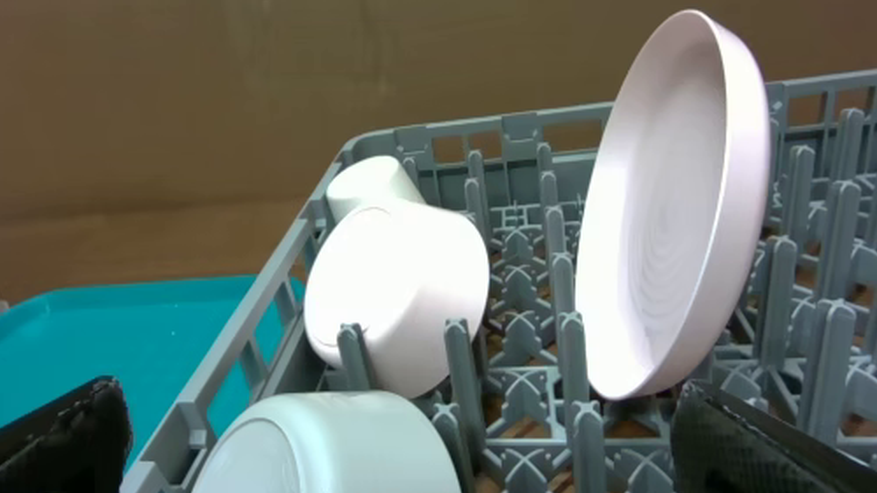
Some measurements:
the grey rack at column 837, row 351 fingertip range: 24.7 centimetres
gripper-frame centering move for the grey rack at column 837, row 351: 19.1 centimetres to the right, then 9.1 centimetres down
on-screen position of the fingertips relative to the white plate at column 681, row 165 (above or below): below
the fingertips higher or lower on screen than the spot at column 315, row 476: higher
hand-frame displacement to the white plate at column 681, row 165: 13.6 centimetres to the right, then 2.7 centimetres down, then 18.6 centimetres forward
